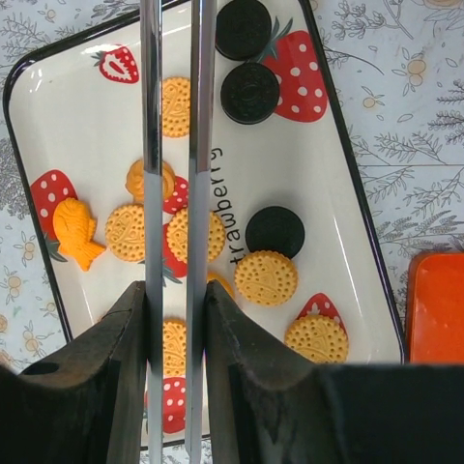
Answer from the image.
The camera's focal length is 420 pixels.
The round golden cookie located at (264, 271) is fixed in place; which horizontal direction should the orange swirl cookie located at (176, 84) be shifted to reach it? right
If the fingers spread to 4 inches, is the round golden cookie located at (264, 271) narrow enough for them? Yes
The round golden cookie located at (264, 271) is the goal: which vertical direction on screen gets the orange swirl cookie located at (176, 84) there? down
